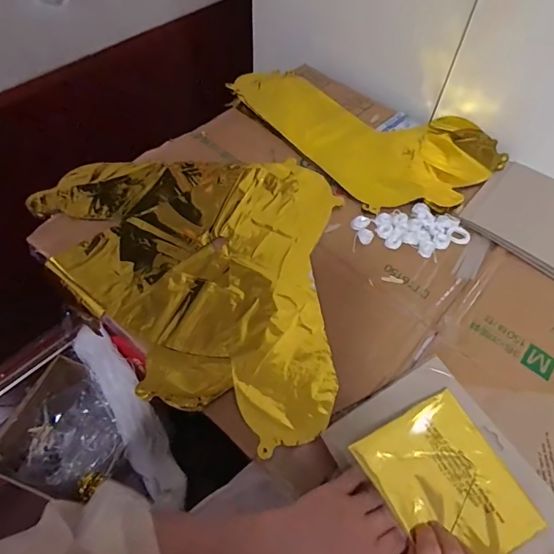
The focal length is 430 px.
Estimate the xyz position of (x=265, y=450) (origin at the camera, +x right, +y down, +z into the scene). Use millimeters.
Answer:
(-11, 175, 437)

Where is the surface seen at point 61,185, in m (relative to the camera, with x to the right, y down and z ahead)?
(-0.307, -0.131, 0.619)

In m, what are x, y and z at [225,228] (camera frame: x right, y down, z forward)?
(-0.069, -0.065, 0.579)

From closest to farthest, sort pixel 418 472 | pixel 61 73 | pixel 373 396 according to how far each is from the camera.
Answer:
pixel 418 472, pixel 373 396, pixel 61 73

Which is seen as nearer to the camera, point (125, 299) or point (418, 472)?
point (418, 472)

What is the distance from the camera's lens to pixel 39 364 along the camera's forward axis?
1338mm

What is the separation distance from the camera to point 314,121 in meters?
0.730

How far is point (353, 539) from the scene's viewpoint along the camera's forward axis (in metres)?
0.371

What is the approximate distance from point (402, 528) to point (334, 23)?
780mm

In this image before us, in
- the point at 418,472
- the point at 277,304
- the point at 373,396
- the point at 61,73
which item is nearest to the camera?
the point at 418,472

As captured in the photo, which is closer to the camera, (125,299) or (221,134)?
(125,299)

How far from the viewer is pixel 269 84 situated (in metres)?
0.781

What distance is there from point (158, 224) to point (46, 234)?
15.9cm

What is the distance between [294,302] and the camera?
20.69 inches

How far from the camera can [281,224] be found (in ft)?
1.930

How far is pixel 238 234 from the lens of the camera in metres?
0.575

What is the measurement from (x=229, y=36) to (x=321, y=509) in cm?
98.5

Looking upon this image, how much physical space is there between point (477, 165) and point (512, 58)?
0.150 meters

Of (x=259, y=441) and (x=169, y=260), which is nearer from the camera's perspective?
(x=259, y=441)

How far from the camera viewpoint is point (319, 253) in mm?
568

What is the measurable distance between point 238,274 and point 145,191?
208 mm

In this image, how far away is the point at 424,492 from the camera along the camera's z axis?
397 millimetres

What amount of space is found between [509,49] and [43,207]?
683 millimetres
